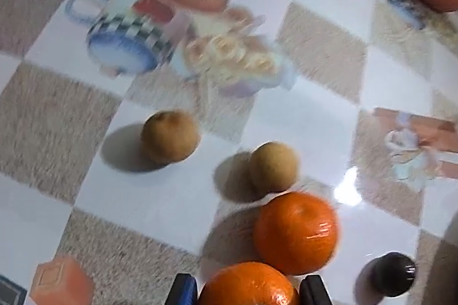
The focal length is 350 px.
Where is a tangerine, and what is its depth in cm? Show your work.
Position in the image: (296, 228)
Endpoints: (253, 233), (337, 233)
Size in pixels = 337 - 253 = 84 px
Real size ≈ 3.9 cm
Depth = focal length · real size / size in pixels = 350 · 3.9 / 84 = 16.2 cm
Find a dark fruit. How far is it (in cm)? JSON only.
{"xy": [394, 269], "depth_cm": 17.9}
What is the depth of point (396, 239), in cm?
20.6
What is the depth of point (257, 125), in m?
0.192
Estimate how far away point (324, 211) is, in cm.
15.8
